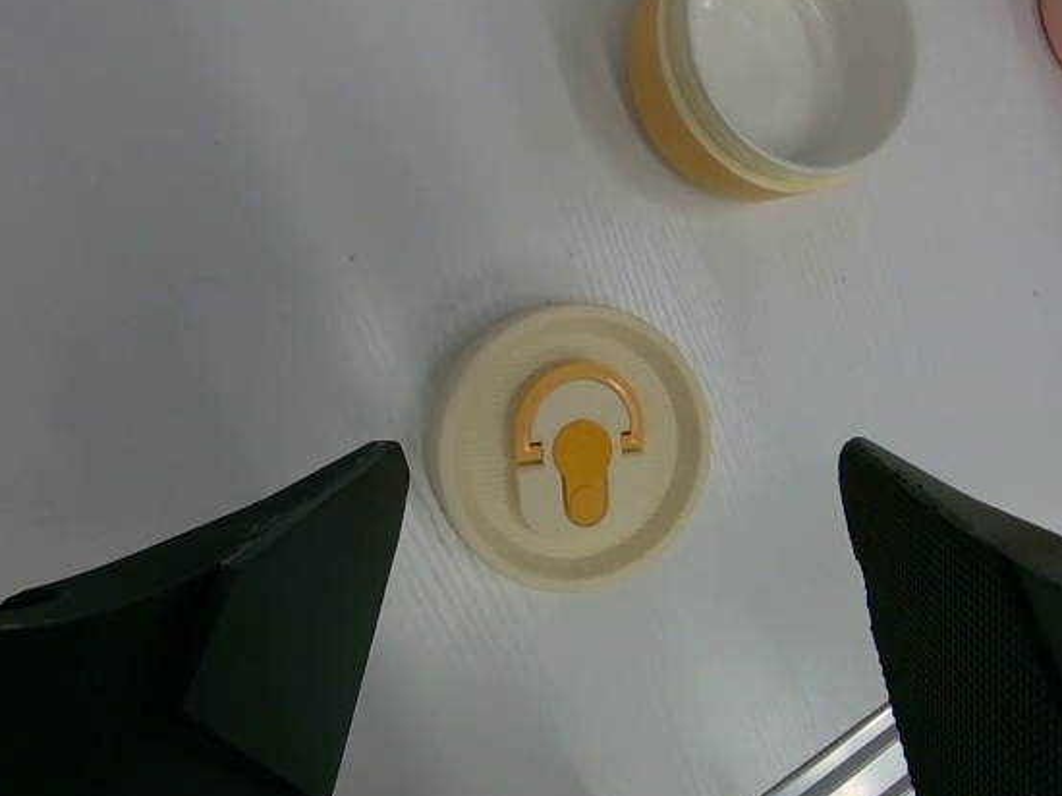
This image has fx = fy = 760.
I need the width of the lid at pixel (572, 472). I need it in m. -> 0.114 m
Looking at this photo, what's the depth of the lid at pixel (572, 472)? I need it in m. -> 0.298 m
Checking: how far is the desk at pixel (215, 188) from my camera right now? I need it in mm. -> 263 mm
